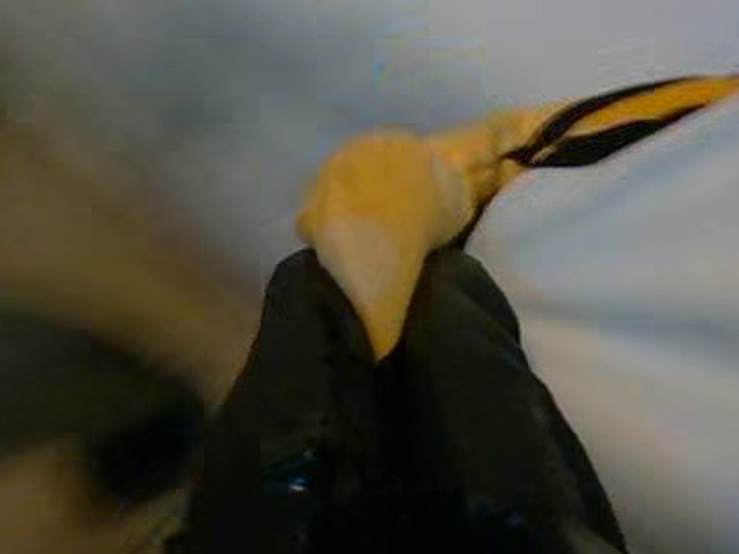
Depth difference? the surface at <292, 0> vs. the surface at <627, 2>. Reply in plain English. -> I'd say 4.3 cm.
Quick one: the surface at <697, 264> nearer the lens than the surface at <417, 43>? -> Yes.
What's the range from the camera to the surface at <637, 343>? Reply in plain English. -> Estimated at 9.8 cm.
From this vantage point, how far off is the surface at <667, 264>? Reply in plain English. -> The depth is 9.6 cm.
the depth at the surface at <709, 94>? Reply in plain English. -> Its depth is about 10.7 cm.
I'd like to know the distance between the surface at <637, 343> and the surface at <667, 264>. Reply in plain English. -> It comes to 1.1 cm.
